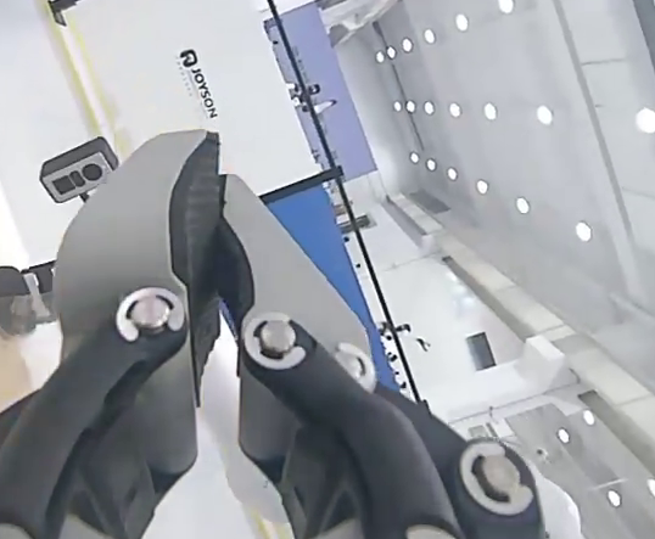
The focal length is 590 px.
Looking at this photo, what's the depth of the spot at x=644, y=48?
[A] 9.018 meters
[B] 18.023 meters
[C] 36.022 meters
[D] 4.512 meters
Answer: D
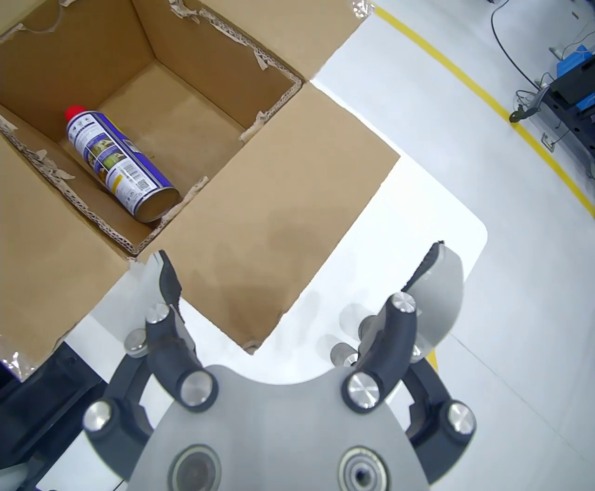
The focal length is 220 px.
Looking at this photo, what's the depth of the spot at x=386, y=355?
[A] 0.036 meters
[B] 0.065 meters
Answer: B
